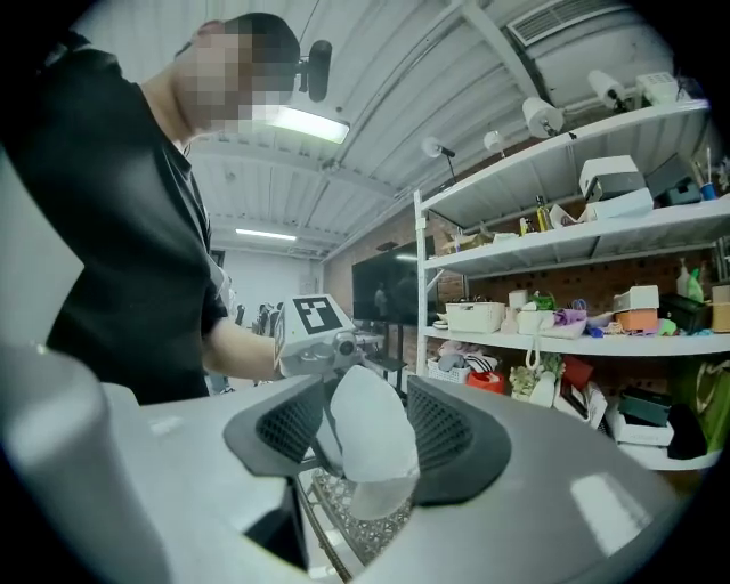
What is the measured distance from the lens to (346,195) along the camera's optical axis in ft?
7.97

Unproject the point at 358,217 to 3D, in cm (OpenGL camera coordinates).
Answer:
(-13.3, 139.1, -311.3)

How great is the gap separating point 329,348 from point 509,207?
4.613 feet

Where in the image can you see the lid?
(372, 448)

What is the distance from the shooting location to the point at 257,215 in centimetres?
280.2

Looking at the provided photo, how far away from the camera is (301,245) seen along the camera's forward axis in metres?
4.07

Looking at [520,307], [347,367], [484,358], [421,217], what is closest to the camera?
[347,367]

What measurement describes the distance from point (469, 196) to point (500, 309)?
26.79 inches

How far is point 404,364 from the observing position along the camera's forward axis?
1.47 meters

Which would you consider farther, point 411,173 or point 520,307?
point 411,173

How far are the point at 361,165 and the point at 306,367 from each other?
2.30 m

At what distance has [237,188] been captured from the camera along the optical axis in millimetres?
1989

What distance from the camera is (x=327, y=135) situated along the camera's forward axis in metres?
1.06

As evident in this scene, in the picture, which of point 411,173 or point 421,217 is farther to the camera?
point 411,173

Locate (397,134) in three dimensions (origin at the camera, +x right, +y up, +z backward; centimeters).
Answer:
(31.3, 154.8, -134.1)

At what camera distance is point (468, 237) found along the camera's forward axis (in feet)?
2.93

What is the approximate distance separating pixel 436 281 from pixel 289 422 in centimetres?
119.0

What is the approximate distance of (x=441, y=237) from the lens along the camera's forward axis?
1.13 metres
